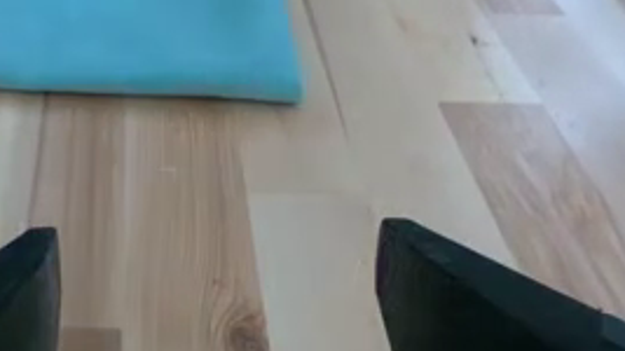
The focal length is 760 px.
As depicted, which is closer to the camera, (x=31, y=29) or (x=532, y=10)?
(x=31, y=29)

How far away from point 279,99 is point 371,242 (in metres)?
0.08

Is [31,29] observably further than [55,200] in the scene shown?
Yes

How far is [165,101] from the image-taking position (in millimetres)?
311

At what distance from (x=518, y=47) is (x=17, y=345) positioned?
344mm

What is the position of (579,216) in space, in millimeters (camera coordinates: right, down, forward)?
(94, 14, 303)

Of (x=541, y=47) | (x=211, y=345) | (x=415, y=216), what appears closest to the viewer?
(x=211, y=345)

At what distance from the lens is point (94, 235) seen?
9.89 inches

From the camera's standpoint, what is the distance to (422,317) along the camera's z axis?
0.321 ft

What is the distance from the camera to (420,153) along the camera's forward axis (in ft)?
1.03

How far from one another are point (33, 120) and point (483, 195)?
17.4cm

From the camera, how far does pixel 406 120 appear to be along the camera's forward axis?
1.081 feet

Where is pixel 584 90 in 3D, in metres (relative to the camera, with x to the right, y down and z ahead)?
(0.117, -0.039, 0.368)

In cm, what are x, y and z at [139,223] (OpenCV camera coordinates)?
(-6.0, 1.7, 25.9)

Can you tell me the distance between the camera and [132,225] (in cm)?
25.7

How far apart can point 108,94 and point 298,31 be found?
105 millimetres

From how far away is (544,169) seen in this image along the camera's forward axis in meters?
0.32

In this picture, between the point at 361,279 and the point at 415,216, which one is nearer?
the point at 361,279

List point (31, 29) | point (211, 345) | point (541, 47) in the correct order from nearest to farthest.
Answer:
point (211, 345), point (31, 29), point (541, 47)

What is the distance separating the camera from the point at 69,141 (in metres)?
0.28

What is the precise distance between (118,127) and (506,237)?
0.15 meters

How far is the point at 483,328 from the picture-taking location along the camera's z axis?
85mm

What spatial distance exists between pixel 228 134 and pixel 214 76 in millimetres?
27
